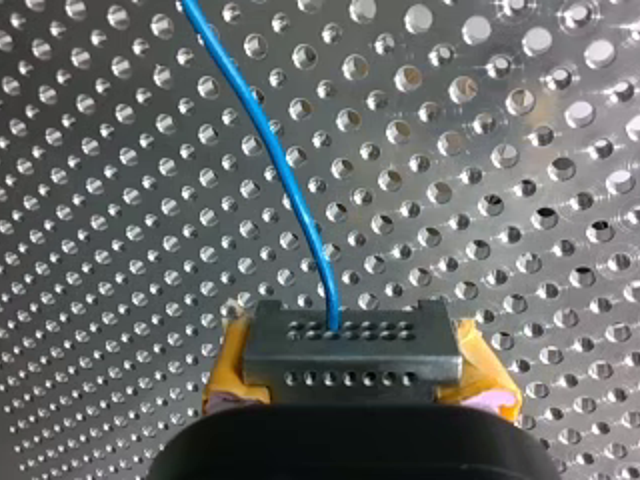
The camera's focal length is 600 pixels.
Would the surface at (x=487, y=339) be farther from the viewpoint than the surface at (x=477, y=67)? Yes.
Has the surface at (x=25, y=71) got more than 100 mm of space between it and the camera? Yes.
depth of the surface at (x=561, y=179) 215 mm.
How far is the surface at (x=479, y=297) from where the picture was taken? 248 mm.
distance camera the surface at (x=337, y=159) 242 mm.
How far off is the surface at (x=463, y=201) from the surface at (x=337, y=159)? 53 mm.
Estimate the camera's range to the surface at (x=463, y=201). 232 mm.
